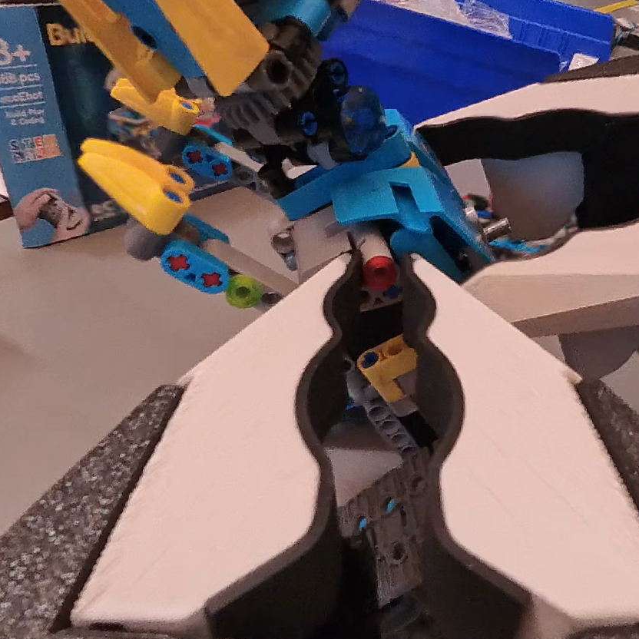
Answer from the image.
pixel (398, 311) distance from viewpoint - 15.8 cm
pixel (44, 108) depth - 36.0 cm
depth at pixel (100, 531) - 7.5 cm
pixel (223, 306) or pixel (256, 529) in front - pixel (256, 529)
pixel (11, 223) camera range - 40.8 cm
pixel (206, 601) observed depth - 6.6 cm
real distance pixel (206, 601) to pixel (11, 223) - 39.4 cm
